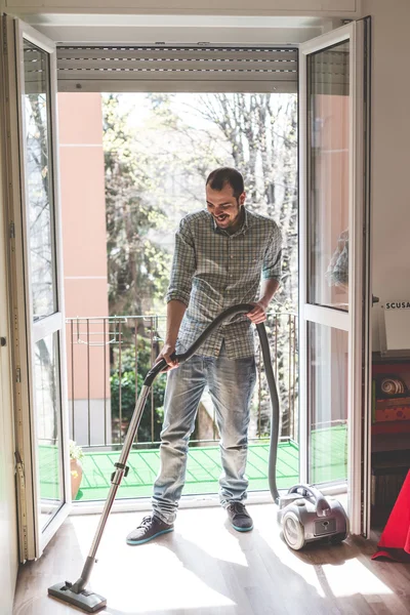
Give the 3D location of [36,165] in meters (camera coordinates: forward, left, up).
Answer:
(3.03, 0.72, 0.60)

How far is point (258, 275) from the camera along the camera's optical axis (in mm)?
3164

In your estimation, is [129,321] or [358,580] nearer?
[358,580]

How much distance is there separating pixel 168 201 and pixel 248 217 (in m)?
5.80

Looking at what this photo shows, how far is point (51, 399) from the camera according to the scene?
3252 millimetres

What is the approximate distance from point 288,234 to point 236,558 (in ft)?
17.0

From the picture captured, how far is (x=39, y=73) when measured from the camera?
121 inches

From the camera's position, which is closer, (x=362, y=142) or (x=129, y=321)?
(x=362, y=142)

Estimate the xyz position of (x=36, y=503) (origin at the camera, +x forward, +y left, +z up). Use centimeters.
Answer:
(294, 69, -81)

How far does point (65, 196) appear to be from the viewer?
27.6 ft

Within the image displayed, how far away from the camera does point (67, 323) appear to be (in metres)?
7.53

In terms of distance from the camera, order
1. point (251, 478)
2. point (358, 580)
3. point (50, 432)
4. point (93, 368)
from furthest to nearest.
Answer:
point (93, 368) → point (251, 478) → point (50, 432) → point (358, 580)

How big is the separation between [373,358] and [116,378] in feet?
19.2

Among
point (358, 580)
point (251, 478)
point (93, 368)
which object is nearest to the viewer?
point (358, 580)

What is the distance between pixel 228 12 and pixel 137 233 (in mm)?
6033

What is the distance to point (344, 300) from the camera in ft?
10.2

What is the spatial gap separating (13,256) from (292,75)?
1.66m

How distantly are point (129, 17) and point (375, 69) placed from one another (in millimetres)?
1179

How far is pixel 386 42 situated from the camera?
3322 millimetres

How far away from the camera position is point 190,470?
4477 mm

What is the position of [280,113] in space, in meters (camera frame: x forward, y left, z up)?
(7.70, -0.81, 2.10)

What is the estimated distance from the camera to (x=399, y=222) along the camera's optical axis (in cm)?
342

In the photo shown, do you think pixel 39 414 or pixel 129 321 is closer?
pixel 39 414
